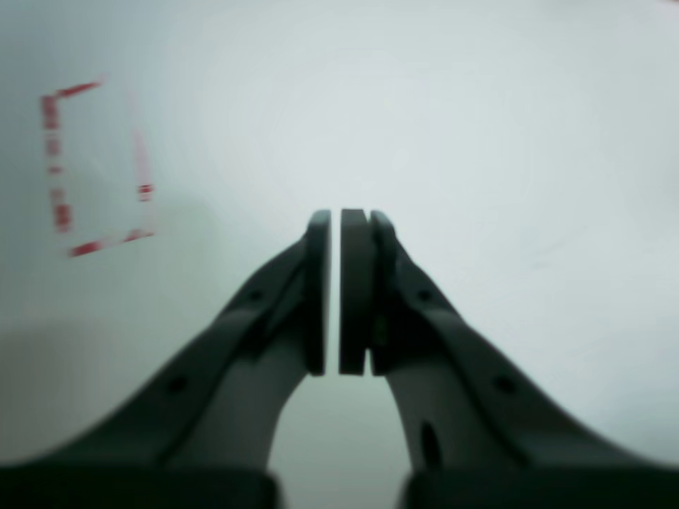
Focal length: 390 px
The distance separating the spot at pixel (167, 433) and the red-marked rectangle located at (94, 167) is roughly 0.348m.
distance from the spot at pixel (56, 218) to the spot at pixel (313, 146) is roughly 0.228m
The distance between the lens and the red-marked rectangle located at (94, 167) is 0.331m.
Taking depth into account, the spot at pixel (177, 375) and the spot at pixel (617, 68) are 0.342m apart.
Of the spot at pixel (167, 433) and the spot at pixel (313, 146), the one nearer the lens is the spot at pixel (167, 433).
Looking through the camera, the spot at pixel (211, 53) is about 0.332m away.
